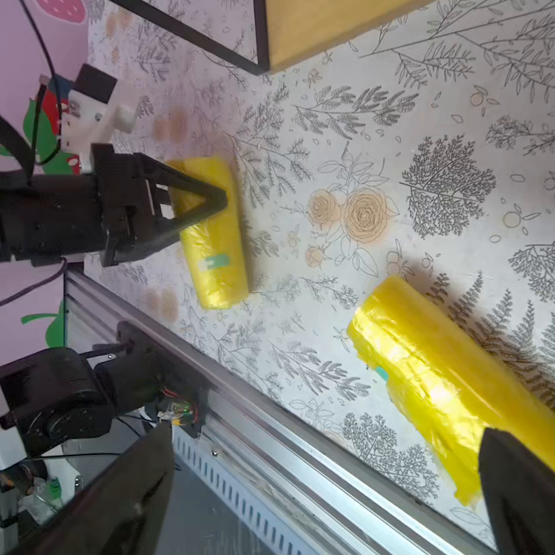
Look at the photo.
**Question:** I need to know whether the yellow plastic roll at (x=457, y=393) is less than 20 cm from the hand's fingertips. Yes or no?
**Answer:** yes

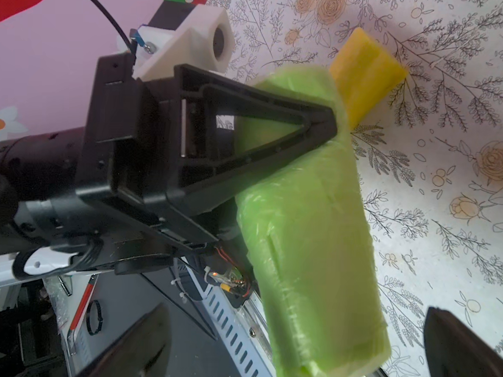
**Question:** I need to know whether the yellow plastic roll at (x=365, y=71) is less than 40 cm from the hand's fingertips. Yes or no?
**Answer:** yes

